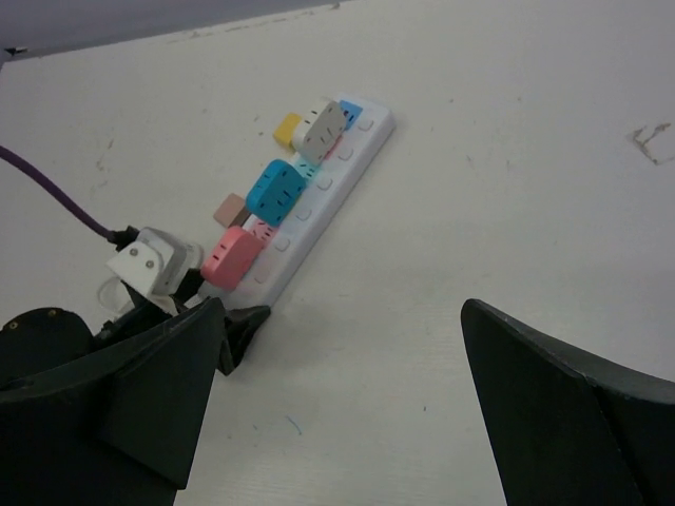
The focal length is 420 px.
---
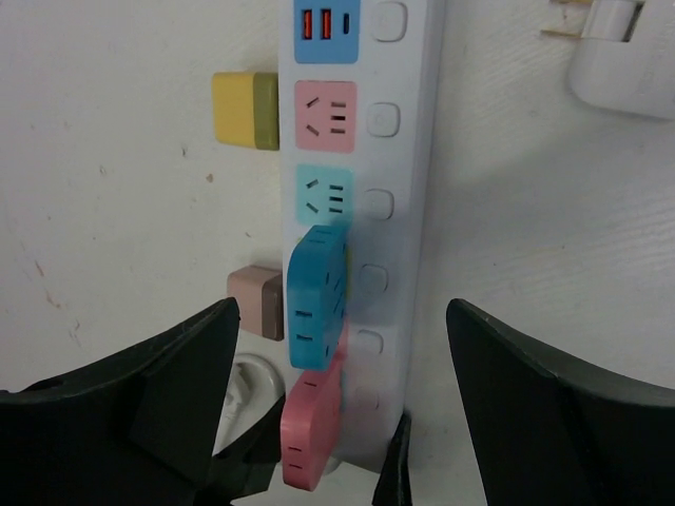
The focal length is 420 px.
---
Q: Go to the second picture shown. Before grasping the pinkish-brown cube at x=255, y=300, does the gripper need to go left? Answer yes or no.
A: Yes.
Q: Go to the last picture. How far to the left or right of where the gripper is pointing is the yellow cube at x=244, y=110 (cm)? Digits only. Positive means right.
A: -5.5
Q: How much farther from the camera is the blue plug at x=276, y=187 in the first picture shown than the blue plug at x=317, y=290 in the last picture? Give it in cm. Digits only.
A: 24.5
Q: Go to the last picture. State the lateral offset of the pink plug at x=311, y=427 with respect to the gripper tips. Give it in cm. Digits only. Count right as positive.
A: -1.6
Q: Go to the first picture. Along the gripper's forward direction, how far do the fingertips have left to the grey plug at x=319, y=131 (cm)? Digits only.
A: 30.7
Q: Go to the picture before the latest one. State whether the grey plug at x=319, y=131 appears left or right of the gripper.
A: left
